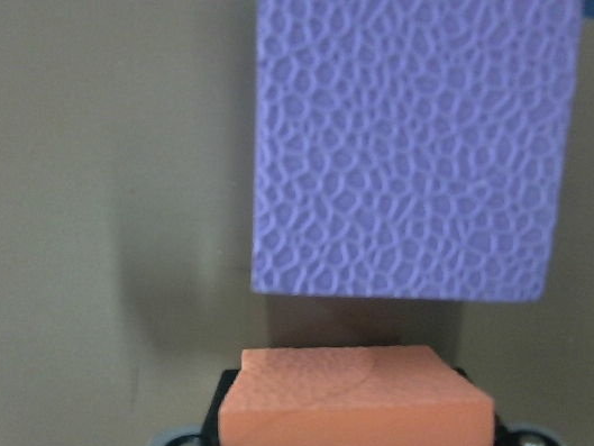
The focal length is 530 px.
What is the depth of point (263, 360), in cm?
15.4
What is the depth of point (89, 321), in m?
0.166
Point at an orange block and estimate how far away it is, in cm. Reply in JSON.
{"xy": [348, 443], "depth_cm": 11.3}
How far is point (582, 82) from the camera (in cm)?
16.4
